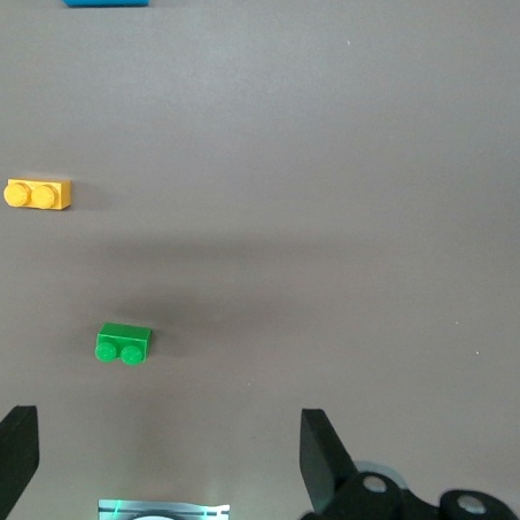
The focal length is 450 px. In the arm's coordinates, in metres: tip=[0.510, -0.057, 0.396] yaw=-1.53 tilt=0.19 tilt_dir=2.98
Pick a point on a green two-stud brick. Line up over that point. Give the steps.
Green two-stud brick: pixel (125, 342)
Spot straight below the gripper: (202, 213)
Error right in the picture ≈ -0.097 m
Error up in the picture ≈ -0.149 m
Picture right, in the arm's axes = (cos(yaw), sin(yaw)) = (cos(-1.53), sin(-1.53)) = (0.041, -0.999)
Picture up, in the arm's axes = (-sin(yaw), cos(yaw)) = (0.999, 0.041)
Move = error right · picture right + error up · picture up = -0.097 · (0.041, -0.999) + (-0.149) · (0.999, 0.041) = (-0.153, 0.091) m
Goal = tip + move = (0.510, -0.057) + (-0.153, 0.091) = (0.357, 0.034) m
Distance to move = √((-0.153)² + 0.091²) = 0.178 m
Lined up already (within 0.02 m)? 0.178 ≥ 0.02, so no
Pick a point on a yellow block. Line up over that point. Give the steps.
Yellow block: pixel (24, 193)
Spot straight below the gripper: (202, 213)
Error right in the picture ≈ -0.200 m
Error up in the picture ≈ 0.036 m
Picture right, in the arm's axes = (cos(yaw), sin(yaw)) = (cos(-1.53), sin(-1.53)) = (0.041, -0.999)
Picture up, in the arm's axes = (-sin(yaw), cos(yaw)) = (0.999, 0.041)
Move = error right · picture right + error up · picture up = -0.200 · (0.041, -0.999) + 0.036 · (0.999, 0.041) = (0.028, 0.201) m
Goal = tip + move = (0.510, -0.057) + (0.028, 0.201) = (0.538, 0.144) m
Distance to move = √(0.028² + 0.201²) = 0.203 m
Lined up already (within 0.02 m)? 0.203 ≥ 0.02, so no
